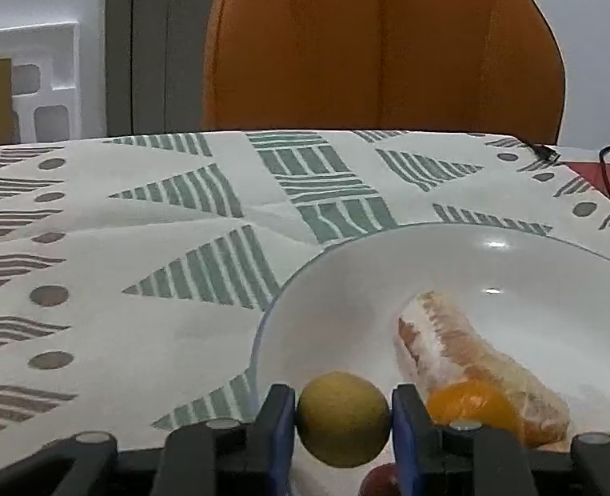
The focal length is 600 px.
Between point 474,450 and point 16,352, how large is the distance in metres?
0.195

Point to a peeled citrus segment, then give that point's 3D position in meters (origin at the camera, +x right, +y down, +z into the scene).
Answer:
(456,340), at (0.060, 0.037, 0.228)

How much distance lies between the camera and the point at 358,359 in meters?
0.232

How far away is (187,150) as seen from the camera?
0.394 metres

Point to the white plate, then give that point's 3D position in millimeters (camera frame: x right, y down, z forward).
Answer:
(512, 267), at (97, 9, 267)

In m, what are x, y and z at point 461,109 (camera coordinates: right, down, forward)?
(0.199, -0.178, 0.729)

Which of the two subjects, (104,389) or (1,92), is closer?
(104,389)

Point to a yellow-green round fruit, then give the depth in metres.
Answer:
(344, 420), 0.133 metres

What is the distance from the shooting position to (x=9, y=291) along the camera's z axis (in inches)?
10.03

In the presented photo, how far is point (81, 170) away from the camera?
0.357 metres

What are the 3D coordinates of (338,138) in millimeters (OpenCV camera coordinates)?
(24, -80, 433)

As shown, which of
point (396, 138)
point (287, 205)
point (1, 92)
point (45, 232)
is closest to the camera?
point (45, 232)

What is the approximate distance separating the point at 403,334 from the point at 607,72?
38.41 inches

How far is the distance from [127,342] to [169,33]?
55.00 inches

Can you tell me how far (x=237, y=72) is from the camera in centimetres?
55.9

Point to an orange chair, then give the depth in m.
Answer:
(383, 27), 0.683 m

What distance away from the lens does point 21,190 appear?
0.334 m

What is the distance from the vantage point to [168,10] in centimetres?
143.3

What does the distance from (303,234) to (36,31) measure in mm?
1351

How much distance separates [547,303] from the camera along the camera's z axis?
0.261 meters

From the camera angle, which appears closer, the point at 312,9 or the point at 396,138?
the point at 396,138
